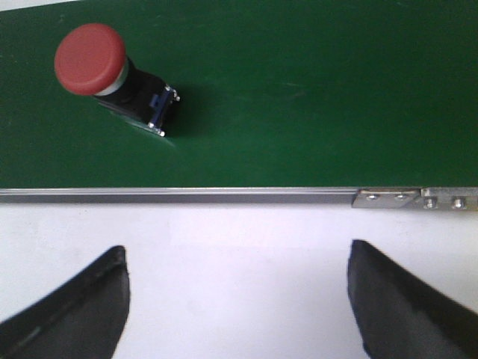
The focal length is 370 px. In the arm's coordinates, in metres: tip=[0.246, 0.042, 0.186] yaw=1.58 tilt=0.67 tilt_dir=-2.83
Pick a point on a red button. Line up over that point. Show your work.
Red button: pixel (105, 71)
Going straight down, the gripper lands at: (299, 272)
Gap right in the picture ≈ -0.069 m
Gap up in the picture ≈ 0.093 m
Picture right, in the arm's axes = (cos(yaw), sin(yaw)) = (cos(1.58), sin(1.58)) = (-0.009, 1.000)
Picture up, in the arm's axes = (-sin(yaw), cos(yaw)) = (-1.000, -0.009)
Move = gap right × picture right + gap up × picture up = -0.069 × (-0.009, 1.000) + 0.093 × (-1.000, -0.009) = (-0.092, -0.070) m
Target = tip + move = (0.246, 0.042) + (-0.092, -0.070) = (0.154, -0.028) m
Distance to move = √((-0.092)² + (-0.070)²) = 0.116 m
Lined up before the move (within 0.02 m)? 0.116 ≥ 0.02, so no
